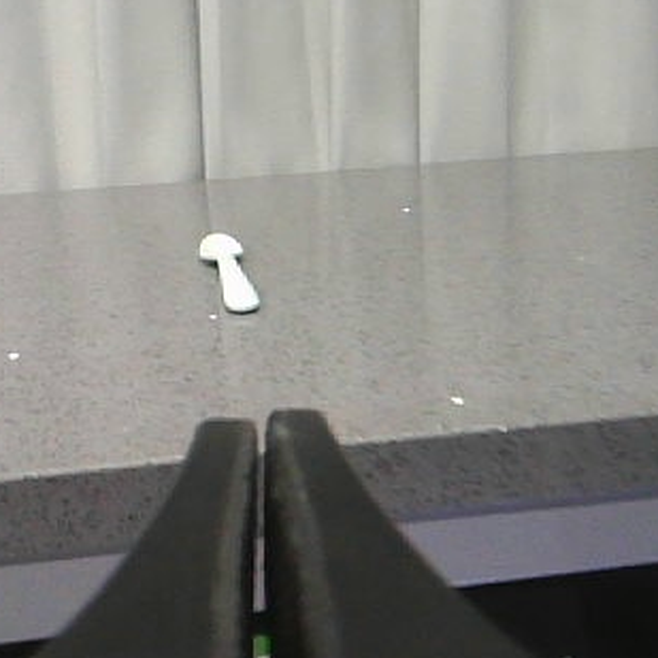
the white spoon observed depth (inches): 31
